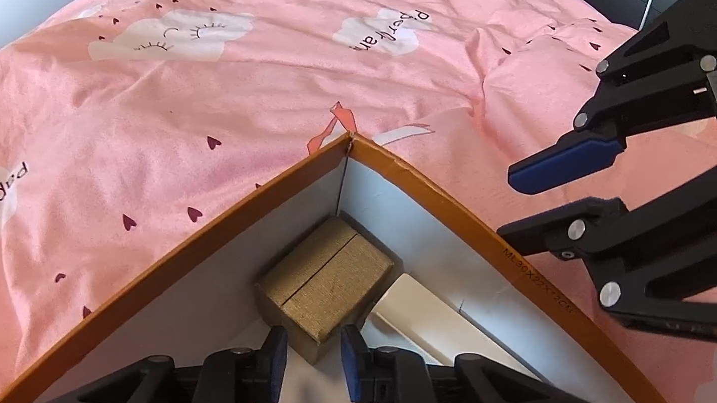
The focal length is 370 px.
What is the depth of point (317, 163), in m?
0.16
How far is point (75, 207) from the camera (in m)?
0.27
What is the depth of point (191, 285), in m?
0.14
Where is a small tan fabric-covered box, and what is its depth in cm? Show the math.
Location: (326, 284)
Edges: (294, 246), (361, 324)
Span in the image = √((361 − 294)² + (324 − 246)²) = 103 px
Physical span ≈ 5.4 cm
Distance from the camera = focal length × physical span ÷ span in the image = 370 × 5.4 ÷ 103 = 19.4 cm
